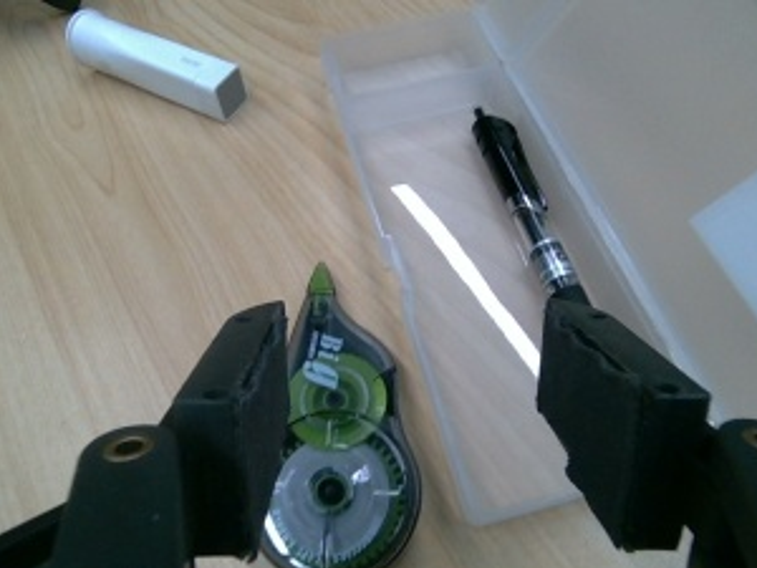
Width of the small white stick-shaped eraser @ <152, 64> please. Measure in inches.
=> The small white stick-shaped eraser @ <152, 64>: about 0.9 inches.
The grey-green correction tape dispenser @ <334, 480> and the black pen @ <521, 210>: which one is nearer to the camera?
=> The grey-green correction tape dispenser, I think.
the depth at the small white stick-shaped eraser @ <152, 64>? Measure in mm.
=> It's 243 millimetres away.
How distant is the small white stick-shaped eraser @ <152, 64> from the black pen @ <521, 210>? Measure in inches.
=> Just about 6.8 inches.
